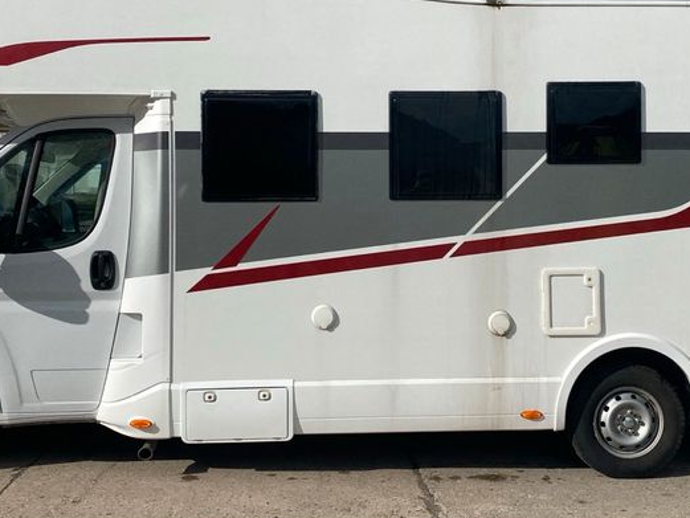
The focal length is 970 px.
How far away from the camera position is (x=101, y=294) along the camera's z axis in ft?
19.1

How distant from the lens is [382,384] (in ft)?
18.8

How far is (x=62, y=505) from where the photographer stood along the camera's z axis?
18.3ft

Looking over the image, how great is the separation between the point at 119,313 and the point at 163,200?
2.37 ft

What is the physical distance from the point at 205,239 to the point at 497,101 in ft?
6.24

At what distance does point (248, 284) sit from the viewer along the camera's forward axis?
5703 millimetres

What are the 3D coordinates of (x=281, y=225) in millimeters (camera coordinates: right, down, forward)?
(-371, -196, 5690)

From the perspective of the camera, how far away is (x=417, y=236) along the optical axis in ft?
18.6

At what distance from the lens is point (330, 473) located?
20.3 feet

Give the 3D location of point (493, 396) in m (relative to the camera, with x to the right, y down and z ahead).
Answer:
(0.88, 0.81, 5.74)

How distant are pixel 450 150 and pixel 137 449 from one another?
9.84 feet

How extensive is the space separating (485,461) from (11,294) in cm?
317

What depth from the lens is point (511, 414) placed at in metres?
5.76

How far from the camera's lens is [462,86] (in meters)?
5.66

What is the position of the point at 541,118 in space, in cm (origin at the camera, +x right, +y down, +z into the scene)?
(117, -84, 567)

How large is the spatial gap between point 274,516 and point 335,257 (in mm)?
1477

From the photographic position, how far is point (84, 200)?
5892 millimetres

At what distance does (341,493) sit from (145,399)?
1.27 metres
